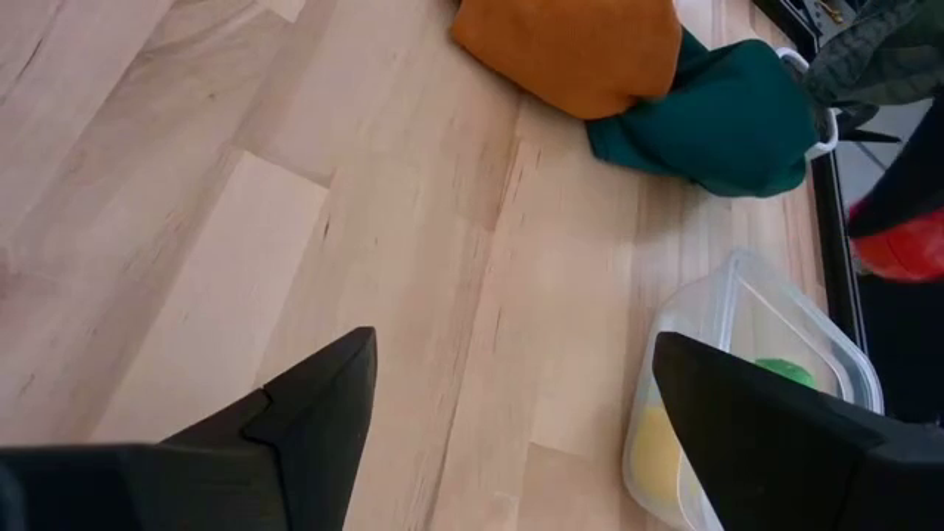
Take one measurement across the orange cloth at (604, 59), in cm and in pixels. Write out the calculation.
True size ≈ 12.1 cm
Endpoints: (480, 59), (676, 59)
Apparent size = 676 - 480 = 196 px
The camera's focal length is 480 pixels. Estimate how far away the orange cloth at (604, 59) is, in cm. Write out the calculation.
Distance = focal length × true size / apparent size = 480 × 12.1 / 196 = 29.6 cm
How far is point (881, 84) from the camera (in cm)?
33.7
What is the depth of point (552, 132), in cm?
32.9
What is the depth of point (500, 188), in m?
0.29
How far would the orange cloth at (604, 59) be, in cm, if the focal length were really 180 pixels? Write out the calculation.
Distance = focal length × true size / apparent size = 180 × 12.1 / 196 = 11.1 cm
